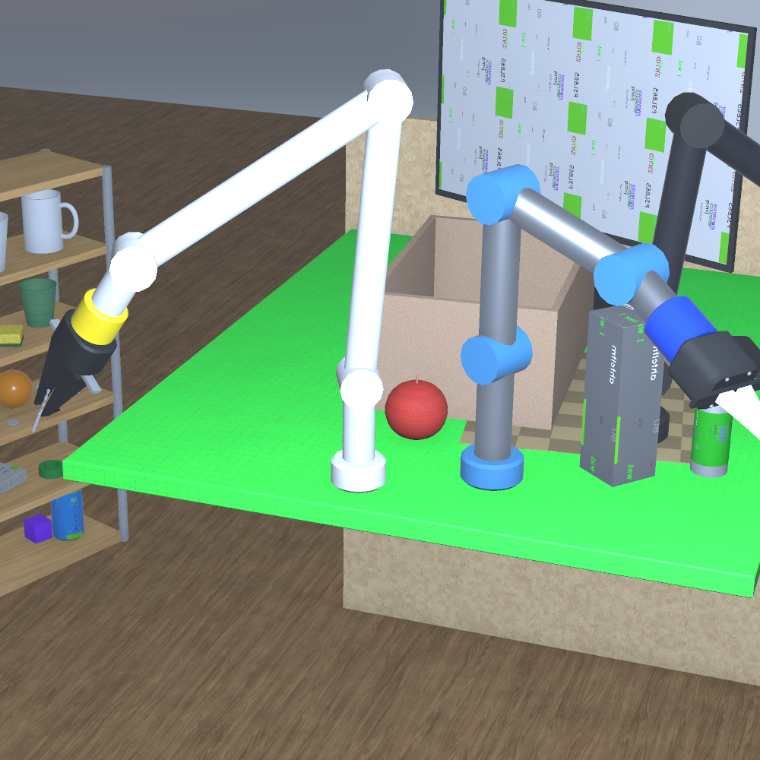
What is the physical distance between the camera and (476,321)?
7.535 ft

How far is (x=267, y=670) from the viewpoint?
3249mm

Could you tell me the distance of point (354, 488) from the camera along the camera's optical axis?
2.136m

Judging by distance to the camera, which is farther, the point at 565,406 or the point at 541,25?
the point at 541,25

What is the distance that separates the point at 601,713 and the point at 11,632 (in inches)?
45.44

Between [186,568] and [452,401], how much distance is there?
4.632ft

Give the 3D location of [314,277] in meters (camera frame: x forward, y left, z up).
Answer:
(2.910, 0.111, 0.174)

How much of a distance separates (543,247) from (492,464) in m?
0.582

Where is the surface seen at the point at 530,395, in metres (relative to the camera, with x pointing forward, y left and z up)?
(2.316, -0.203, -0.021)

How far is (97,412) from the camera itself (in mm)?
4373

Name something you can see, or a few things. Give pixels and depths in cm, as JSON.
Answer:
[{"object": "monitor", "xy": [590, 109], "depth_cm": 271.6}]

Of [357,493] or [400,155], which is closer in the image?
[357,493]

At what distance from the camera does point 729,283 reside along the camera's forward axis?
2.905m

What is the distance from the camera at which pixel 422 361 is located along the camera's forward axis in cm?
233.8

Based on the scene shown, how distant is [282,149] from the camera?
1.953 metres

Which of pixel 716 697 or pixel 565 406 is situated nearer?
pixel 565 406

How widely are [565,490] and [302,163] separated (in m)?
0.539

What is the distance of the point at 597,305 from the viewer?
2768 mm
